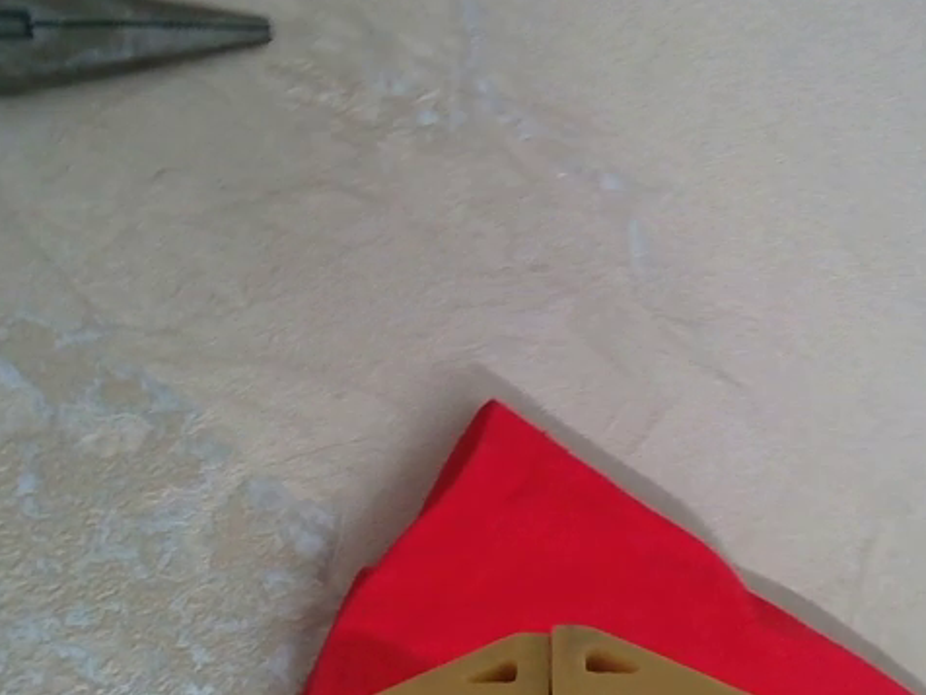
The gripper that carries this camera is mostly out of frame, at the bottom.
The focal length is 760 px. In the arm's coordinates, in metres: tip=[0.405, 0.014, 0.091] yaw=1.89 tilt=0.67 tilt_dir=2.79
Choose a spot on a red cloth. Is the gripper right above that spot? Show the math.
Red cloth: pixel (524, 542)
Where the gripper would land: (404, 571)
Offset right in the image ≈ 0.028 m
Offset up in the image ≈ 0.004 m
Image right, in the arm's axes = (cos(yaw), sin(yaw)) = (cos(1.89), sin(1.89)) = (-0.314, 0.949)
Image up, in the arm's axes = (-sin(yaw), cos(yaw)) = (-0.949, -0.314)
Move = offset right · image right + offset up · image up = 0.028 · (-0.314, 0.949) + 0.004 · (-0.949, -0.314) = (-0.013, 0.025) m
Target = tip + move = (0.405, 0.014) + (-0.013, 0.025) = (0.392, 0.039) m
Distance to move = √((-0.013)² + 0.025²) = 0.028 m
Lined up (within 0.02 m)? 0.028 ≥ 0.02, so no
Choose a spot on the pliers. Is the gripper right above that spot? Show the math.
Pliers: pixel (6, 32)
Where the gripper would land: (404, 571)
Offset right in the image ≈ -0.069 m
Offset up in the image ≈ 0.093 m
Image right, in the arm's axes = (cos(yaw), sin(yaw)) = (cos(1.89), sin(1.89)) = (-0.314, 0.949)
Image up, in the arm's axes = (-sin(yaw), cos(yaw)) = (-0.949, -0.314)
Move = offset right · image right + offset up · image up = -0.069 · (-0.314, 0.949) + 0.093 · (-0.949, -0.314) = (-0.067, -0.095) m
Target = tip + move = (0.405, 0.014) + (-0.067, -0.095) = (0.338, -0.081) m
Distance to move = √((-0.067)² + (-0.095)²) = 0.116 m
Lined up (within 0.02 m)? 0.116 ≥ 0.02, so no
